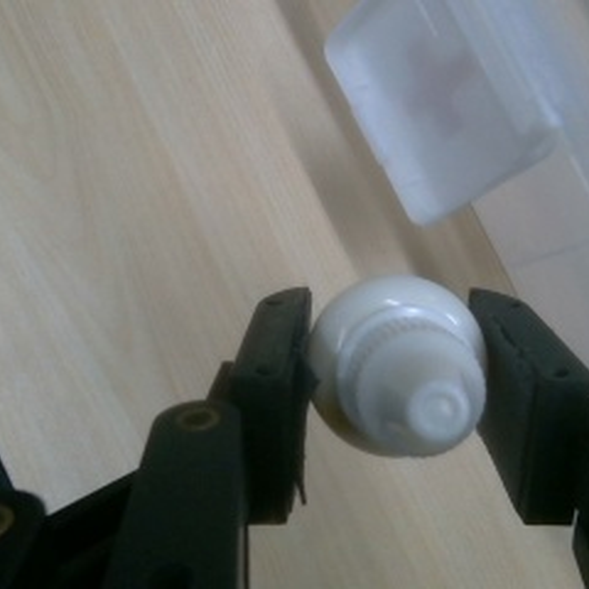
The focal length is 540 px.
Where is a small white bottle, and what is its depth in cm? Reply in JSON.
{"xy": [398, 354], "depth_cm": 7.6}
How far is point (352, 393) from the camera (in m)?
0.08
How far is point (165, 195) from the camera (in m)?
0.22
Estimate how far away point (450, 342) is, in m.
0.08
